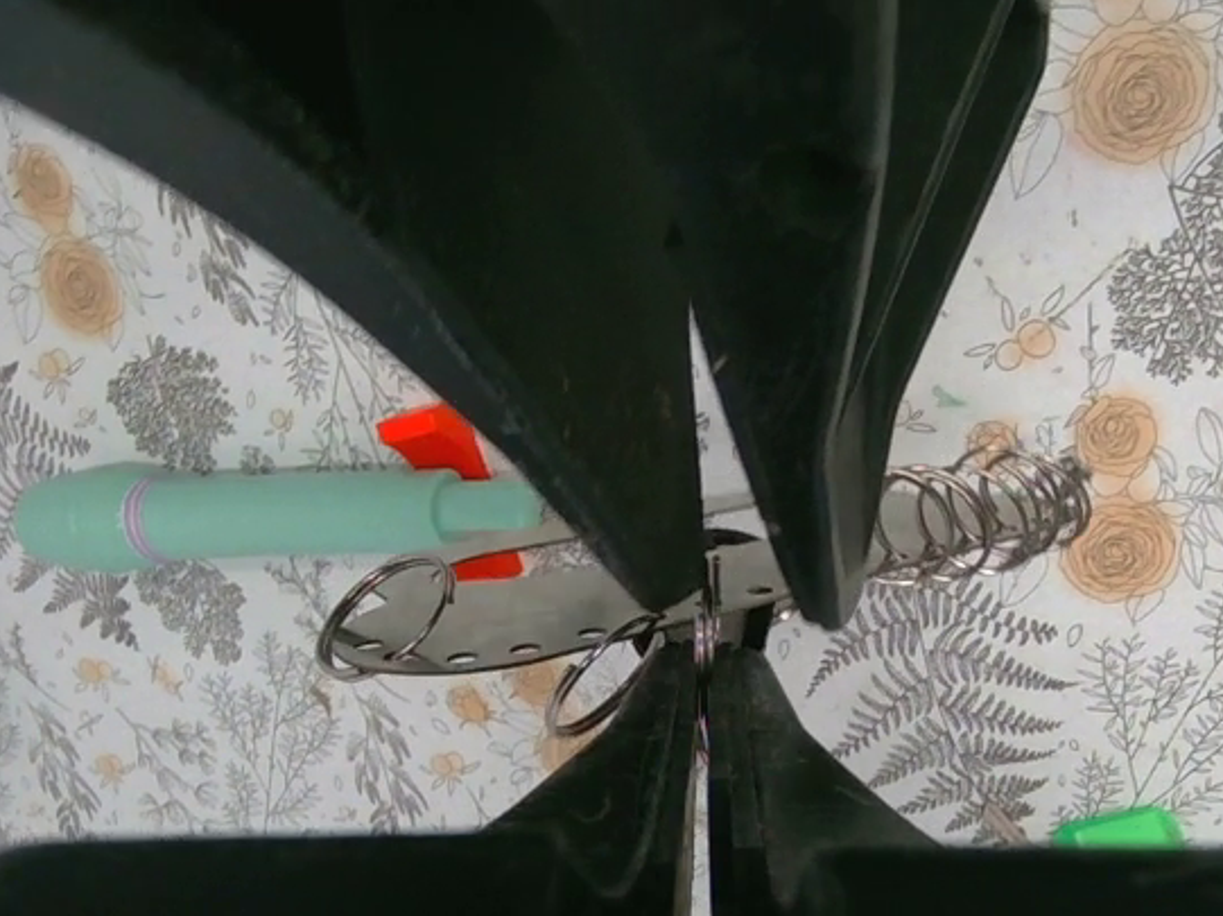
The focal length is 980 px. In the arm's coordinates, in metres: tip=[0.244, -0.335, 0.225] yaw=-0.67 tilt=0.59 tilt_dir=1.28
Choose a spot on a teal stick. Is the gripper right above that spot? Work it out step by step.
Teal stick: at (222, 510)
Spot straight below the gripper: (868, 412)
Gap right in the picture ≈ -0.251 m
Gap up in the picture ≈ -0.046 m
Picture right, in the arm's axes = (cos(yaw), sin(yaw)) = (cos(-0.67), sin(-0.67)) = (0.784, -0.621)
Picture up, in the arm's axes = (-sin(yaw), cos(yaw)) = (0.621, 0.784)
Move = gap right × picture right + gap up × picture up = -0.251 × (0.784, -0.621) + (-0.046) × (0.621, 0.784) = (-0.225, 0.120) m
New position = tip + move = (0.244, -0.335) + (-0.225, 0.120) = (0.019, -0.215) m
Distance to move = √((-0.225)² + 0.120²) = 0.255 m
Lined up (within 0.02 m)? 0.255 ≥ 0.02, so no
